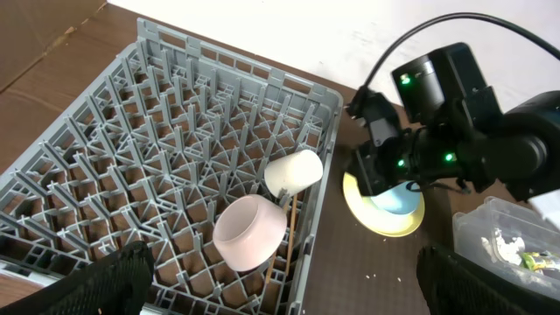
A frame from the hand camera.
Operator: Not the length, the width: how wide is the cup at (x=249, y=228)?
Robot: about 10.8 cm
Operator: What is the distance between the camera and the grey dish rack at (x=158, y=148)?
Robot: about 54.7 cm
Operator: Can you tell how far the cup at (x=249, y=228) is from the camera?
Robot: about 39.5 cm
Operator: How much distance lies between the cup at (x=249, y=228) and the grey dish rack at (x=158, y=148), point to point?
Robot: about 27.2 cm
